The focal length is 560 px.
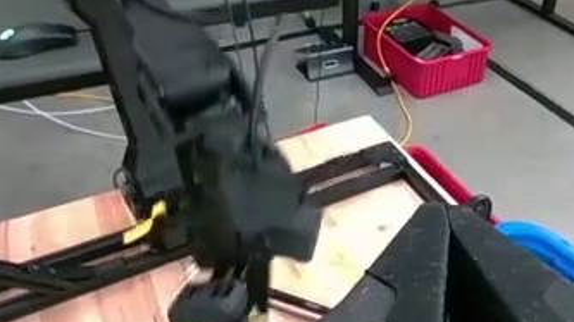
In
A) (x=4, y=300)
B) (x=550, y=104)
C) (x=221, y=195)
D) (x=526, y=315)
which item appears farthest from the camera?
(x=550, y=104)

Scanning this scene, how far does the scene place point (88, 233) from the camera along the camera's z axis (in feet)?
2.830

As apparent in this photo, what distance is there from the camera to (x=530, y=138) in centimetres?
222.1

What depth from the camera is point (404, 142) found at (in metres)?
2.255

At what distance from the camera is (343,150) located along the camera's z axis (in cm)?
96.2

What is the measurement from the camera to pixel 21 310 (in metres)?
0.753

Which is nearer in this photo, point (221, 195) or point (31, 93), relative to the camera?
point (221, 195)

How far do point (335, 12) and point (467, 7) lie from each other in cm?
89.1

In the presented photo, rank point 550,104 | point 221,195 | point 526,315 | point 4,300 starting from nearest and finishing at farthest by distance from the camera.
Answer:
point 526,315 < point 221,195 < point 4,300 < point 550,104

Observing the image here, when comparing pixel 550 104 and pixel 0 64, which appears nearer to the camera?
pixel 0 64

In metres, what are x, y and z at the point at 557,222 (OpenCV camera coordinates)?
(0.946, 0.223, 1.834)

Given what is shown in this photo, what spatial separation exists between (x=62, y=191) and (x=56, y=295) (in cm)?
145.7

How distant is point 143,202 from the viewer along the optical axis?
731 mm

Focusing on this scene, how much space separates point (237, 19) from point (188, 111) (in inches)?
23.32

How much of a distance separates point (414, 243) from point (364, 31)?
2762 mm

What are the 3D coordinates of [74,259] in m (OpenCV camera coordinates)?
(-0.270, 0.127, 0.801)

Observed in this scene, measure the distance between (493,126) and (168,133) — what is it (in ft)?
6.904

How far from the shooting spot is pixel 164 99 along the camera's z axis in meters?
0.442

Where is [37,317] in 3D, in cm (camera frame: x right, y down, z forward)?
(-29.5, 18.8, 75.5)

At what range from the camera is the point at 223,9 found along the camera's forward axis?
38.84 inches

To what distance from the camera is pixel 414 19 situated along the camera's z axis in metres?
2.828

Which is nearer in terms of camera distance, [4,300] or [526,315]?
[526,315]

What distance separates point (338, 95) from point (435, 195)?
5.736 feet
